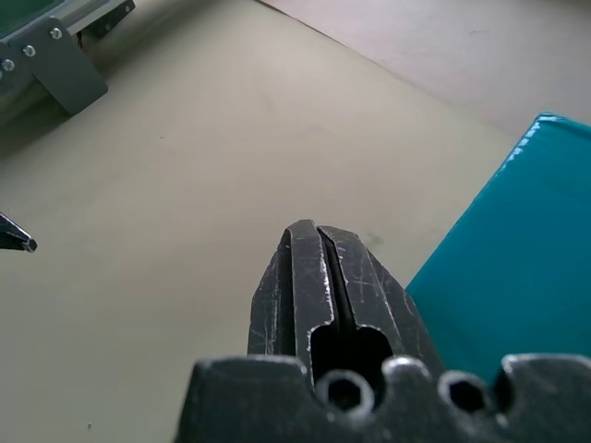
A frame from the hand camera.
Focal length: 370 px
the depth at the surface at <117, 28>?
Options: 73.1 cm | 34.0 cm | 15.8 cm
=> 34.0 cm
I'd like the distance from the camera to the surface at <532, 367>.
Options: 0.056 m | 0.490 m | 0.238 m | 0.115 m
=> 0.056 m
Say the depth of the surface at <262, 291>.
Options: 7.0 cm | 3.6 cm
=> 7.0 cm
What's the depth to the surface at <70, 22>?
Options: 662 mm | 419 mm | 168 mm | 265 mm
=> 265 mm
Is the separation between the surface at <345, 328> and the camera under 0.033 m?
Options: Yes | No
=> No
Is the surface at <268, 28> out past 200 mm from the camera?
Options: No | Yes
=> Yes
